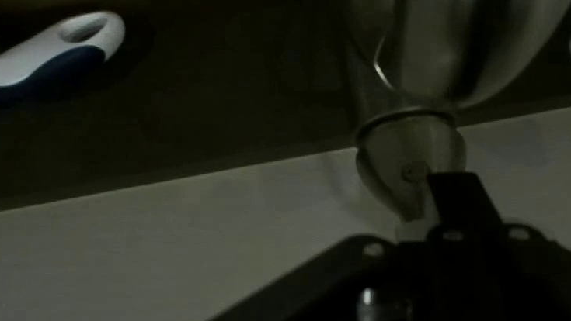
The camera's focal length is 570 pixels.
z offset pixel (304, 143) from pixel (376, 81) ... 0.12 meters
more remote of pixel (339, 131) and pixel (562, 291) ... pixel (339, 131)
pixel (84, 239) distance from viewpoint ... 0.39 meters
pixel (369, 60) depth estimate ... 0.24 meters
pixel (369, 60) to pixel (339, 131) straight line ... 0.13 meters
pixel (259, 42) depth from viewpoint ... 0.38 meters
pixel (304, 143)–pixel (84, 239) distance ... 0.16 meters
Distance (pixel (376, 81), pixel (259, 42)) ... 0.15 meters
